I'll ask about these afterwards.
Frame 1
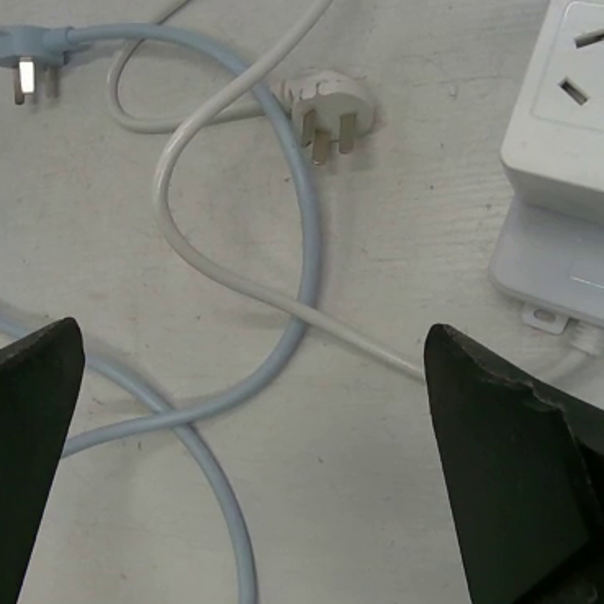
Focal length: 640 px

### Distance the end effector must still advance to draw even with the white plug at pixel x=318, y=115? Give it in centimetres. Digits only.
13.2

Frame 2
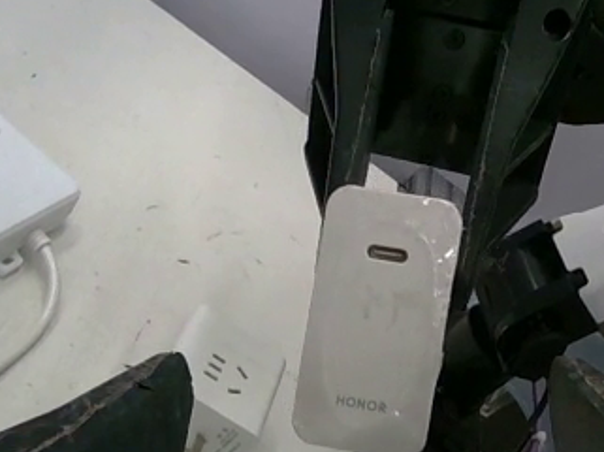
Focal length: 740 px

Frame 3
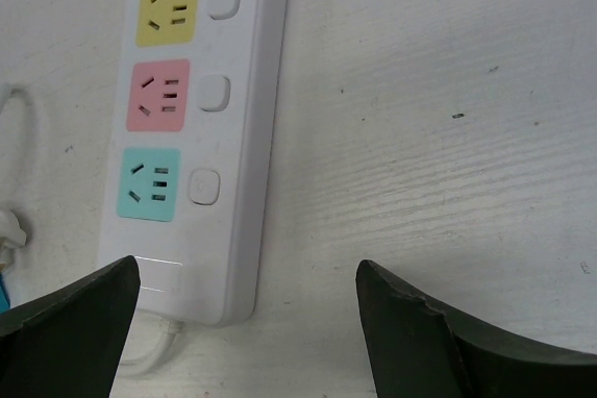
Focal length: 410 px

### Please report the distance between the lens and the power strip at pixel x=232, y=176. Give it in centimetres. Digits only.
17.5

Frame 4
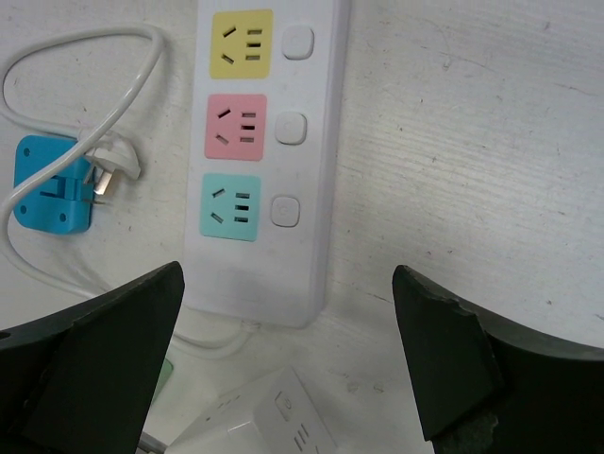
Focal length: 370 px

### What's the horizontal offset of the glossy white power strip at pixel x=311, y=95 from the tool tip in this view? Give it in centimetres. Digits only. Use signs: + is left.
-1.0

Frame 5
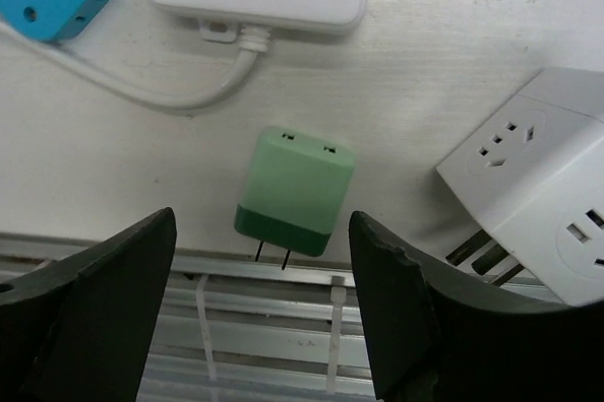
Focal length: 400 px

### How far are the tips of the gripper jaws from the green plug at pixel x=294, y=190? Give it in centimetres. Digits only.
1.9

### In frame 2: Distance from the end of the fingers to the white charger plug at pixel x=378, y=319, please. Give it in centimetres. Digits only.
1.2

